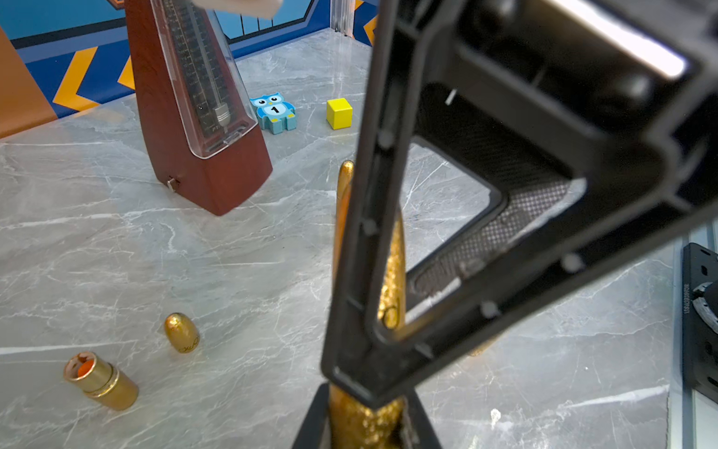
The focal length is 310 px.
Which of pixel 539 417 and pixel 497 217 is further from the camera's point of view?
pixel 539 417

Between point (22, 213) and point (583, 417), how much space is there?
549mm

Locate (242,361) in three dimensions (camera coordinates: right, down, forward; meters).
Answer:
(-0.093, 0.102, 0.256)

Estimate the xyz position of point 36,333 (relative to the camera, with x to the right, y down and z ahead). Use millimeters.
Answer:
(-252, 80, 254)

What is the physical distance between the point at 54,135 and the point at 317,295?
0.39 meters

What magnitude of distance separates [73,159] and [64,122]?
0.266 feet

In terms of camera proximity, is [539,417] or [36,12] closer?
[539,417]

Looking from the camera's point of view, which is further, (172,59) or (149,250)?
(149,250)

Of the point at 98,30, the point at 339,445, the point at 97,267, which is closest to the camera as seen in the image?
the point at 339,445

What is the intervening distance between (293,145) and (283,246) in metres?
0.16

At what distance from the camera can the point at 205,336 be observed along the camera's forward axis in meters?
0.27

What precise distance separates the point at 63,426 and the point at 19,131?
1.299ft

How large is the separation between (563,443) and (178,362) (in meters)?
0.31

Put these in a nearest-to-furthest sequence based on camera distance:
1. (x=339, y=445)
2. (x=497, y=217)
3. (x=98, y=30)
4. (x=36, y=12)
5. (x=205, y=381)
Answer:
(x=339, y=445) < (x=497, y=217) < (x=205, y=381) < (x=36, y=12) < (x=98, y=30)

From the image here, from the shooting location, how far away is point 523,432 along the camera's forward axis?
0.25m

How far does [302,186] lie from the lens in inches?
15.20

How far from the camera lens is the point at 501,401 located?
0.26 metres

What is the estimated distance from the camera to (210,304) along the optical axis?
283mm

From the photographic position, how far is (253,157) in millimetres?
354

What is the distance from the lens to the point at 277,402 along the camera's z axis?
0.791 ft

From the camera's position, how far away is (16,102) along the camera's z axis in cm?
40.6

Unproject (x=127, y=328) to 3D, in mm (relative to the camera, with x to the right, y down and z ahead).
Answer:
(-189, 79, 263)

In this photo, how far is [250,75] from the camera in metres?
0.54
